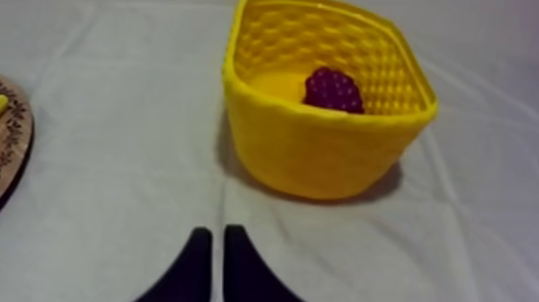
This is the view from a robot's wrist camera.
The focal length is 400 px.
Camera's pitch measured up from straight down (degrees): 46°
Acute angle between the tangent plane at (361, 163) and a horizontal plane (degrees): 82°
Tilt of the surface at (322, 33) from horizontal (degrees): 82°
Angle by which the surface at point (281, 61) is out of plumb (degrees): 14°
